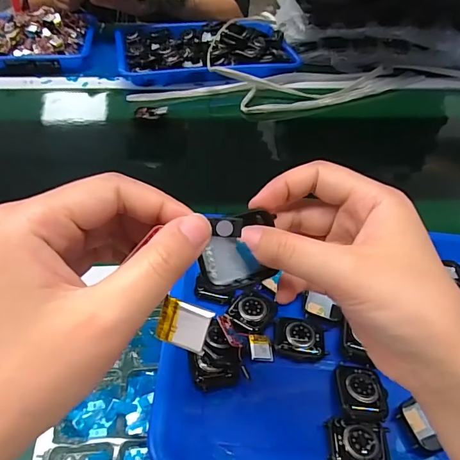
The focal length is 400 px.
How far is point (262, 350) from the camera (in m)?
0.33
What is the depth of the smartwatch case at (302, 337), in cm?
33.2
